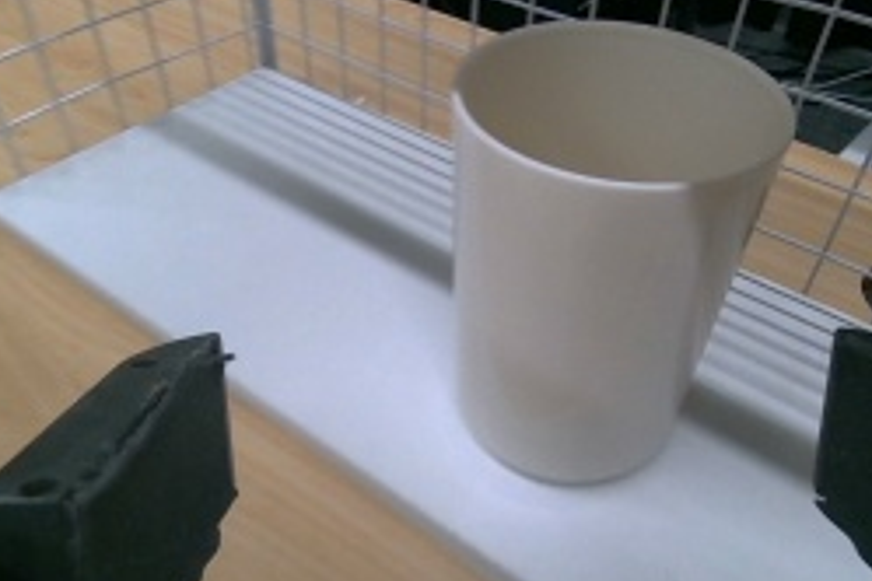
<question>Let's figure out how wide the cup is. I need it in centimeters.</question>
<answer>6.4</answer>
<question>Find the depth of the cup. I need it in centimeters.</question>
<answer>19.8</answer>
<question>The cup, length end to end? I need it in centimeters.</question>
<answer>11.6</answer>
